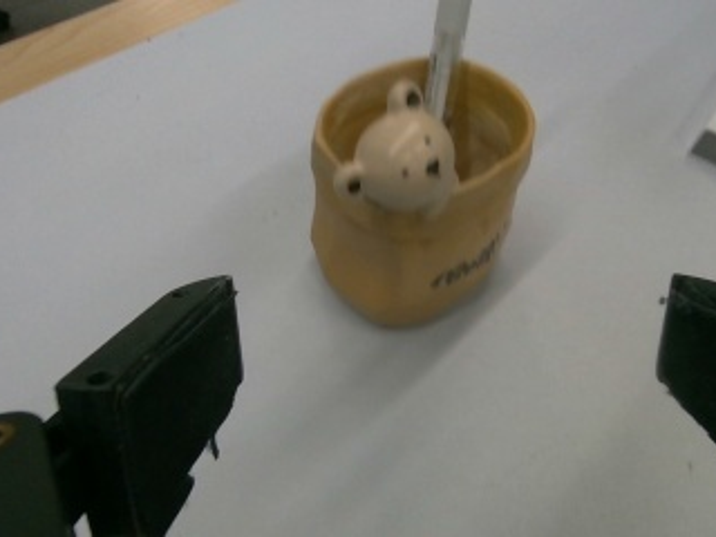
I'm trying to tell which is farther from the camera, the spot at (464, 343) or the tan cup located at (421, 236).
the spot at (464, 343)
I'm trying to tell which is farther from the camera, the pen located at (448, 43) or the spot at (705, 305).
the pen located at (448, 43)
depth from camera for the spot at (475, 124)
~19.1 centimetres
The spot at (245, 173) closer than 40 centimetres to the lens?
yes
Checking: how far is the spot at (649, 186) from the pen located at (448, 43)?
~14.8 centimetres
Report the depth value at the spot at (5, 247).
~24.0 centimetres
